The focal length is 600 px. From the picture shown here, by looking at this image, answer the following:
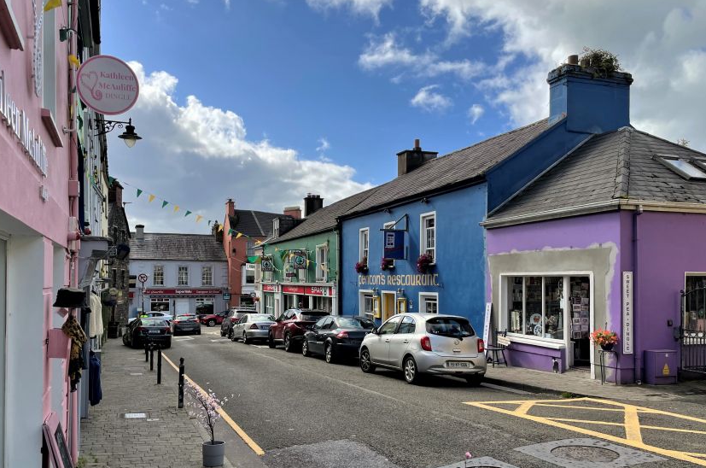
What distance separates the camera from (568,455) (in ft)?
23.8

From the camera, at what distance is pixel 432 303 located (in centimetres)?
2125

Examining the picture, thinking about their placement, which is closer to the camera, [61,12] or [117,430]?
[61,12]

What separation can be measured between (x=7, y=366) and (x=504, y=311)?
1417cm

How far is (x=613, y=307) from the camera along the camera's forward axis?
1321 cm

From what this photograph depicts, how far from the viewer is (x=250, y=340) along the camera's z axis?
28.5 metres

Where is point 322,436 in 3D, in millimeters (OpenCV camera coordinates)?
(-440, 2910, 8654)

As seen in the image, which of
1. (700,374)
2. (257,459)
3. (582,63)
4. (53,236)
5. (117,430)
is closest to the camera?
(53,236)

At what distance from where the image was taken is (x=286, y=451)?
8.02m

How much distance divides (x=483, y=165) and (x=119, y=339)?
23851 mm

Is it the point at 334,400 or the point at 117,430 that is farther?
the point at 334,400

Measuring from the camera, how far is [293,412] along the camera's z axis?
1049 cm

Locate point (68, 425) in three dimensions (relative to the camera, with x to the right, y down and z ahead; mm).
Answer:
(-3278, 2210, 6985)

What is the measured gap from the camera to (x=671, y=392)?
39.3ft

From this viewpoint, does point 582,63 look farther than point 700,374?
Yes

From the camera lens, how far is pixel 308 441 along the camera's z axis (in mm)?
8453

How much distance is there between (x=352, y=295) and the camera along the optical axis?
28.3 metres

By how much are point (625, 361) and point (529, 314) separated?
3.39 meters

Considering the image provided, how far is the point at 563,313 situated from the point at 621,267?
214cm

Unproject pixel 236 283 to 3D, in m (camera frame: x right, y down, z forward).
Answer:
(-11.91, 5.04, 61.87)

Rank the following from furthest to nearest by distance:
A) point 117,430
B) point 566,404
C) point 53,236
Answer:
1. point 566,404
2. point 117,430
3. point 53,236

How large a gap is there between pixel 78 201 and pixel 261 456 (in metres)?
4.18

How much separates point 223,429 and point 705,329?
1092 cm
